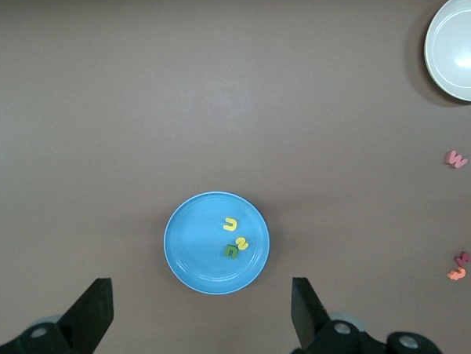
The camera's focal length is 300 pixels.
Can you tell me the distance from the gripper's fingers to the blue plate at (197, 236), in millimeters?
429 millimeters
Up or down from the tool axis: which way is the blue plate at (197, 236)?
down
